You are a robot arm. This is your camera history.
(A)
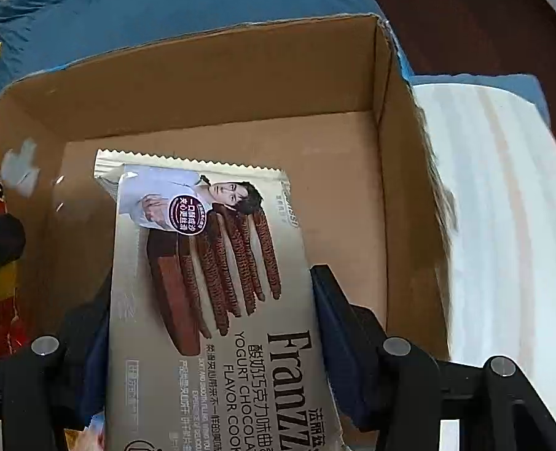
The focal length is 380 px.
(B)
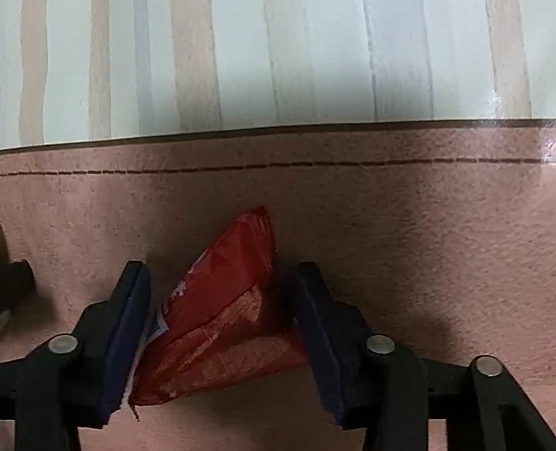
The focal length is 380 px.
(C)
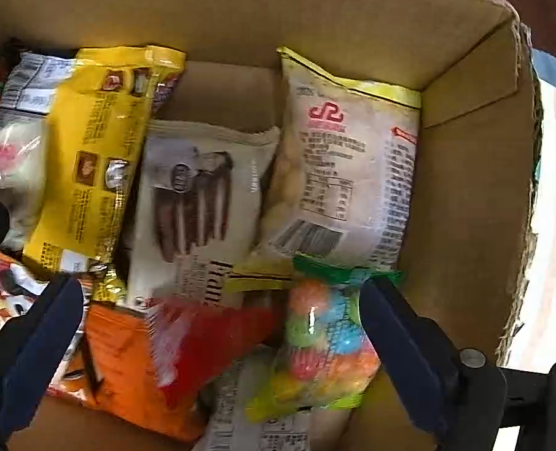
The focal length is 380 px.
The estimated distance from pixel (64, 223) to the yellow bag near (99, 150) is 4.6cm.
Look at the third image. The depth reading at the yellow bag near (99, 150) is 17.9cm.
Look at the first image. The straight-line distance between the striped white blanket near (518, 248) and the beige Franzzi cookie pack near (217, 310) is 27.0cm.
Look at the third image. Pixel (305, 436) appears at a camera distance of 20.3cm.
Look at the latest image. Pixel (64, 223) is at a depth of 18.2cm.
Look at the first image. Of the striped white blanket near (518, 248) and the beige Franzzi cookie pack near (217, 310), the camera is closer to the beige Franzzi cookie pack.
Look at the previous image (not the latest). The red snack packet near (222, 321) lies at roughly 10.4cm from the camera.
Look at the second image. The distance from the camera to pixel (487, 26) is 9.2cm.
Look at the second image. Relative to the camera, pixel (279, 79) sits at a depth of 11.5cm.
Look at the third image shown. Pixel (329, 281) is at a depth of 17.6cm.
